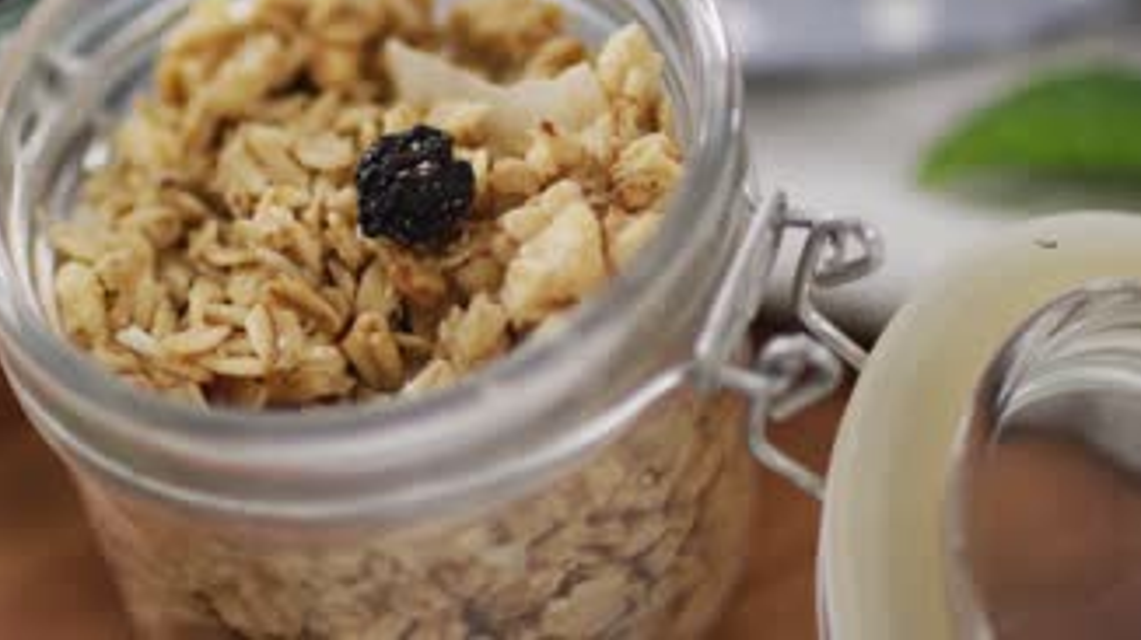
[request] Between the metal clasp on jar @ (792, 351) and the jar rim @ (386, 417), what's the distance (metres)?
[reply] Close to 0.046 metres.
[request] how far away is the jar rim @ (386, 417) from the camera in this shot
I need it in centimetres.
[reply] I'd say 33.1 centimetres.
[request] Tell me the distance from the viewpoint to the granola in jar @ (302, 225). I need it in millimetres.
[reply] I'd estimate 367 millimetres.
